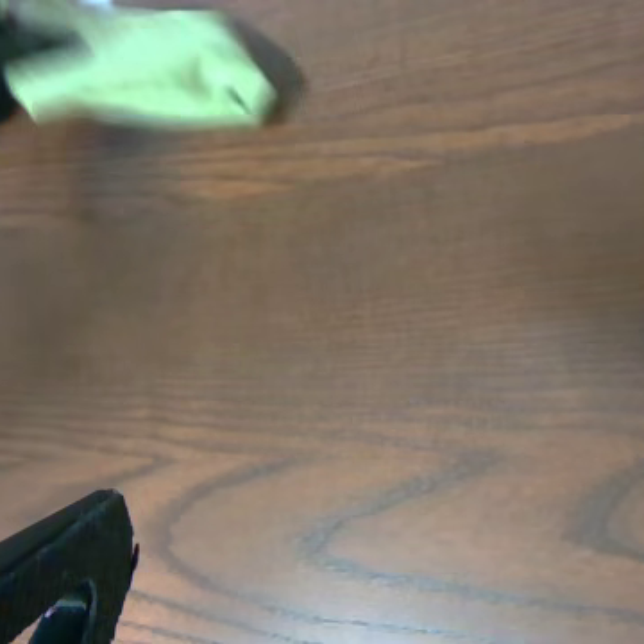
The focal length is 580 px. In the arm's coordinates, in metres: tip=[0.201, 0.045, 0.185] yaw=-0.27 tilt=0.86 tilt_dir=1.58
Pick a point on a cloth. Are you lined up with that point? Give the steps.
Cloth: at (152, 88)
Going straight down, the gripper lands at: (536, 549)
Error right in the picture: about -0.216 m
Error up in the picture: about 0.277 m
Picture right, in the arm's axes = (cos(yaw), sin(yaw)) = (cos(-0.27), sin(-0.27)) = (0.964, -0.267)
Picture up, in the arm's axes = (-sin(yaw), cos(yaw)) = (0.267, 0.964)
Move = error right * picture right + error up * picture up = -0.216 * (0.964, -0.267) + 0.277 * (0.267, 0.964) = (-0.134, 0.325) m
Target = tip + move = (0.201, 0.045) + (-0.134, 0.325) = (0.067, 0.370) m
Distance to move = sqrt((-0.134)^2 + 0.325^2) = 0.352 m
Lined up (within 0.02 m)? 0.352 >= 0.02, so no
